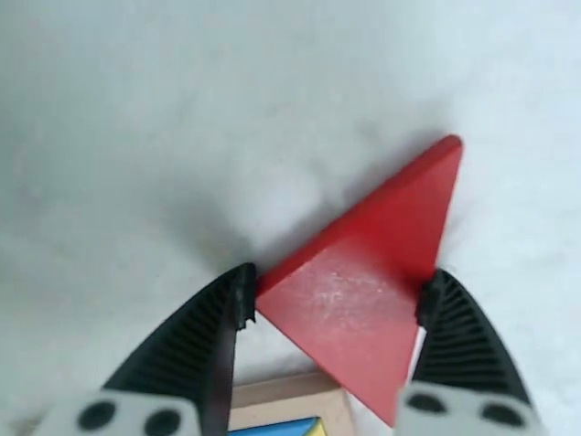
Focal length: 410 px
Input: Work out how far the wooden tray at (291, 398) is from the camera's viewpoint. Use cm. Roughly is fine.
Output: Roughly 13 centimetres.
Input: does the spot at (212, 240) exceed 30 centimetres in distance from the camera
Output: nope
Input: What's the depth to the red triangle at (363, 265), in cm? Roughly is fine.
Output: The depth is 11 centimetres.
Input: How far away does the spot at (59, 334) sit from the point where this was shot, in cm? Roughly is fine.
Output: Estimated at 13 centimetres.
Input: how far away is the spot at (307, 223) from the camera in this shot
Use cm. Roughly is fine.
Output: Depth: 11 centimetres.
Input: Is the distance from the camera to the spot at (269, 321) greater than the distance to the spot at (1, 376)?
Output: nope
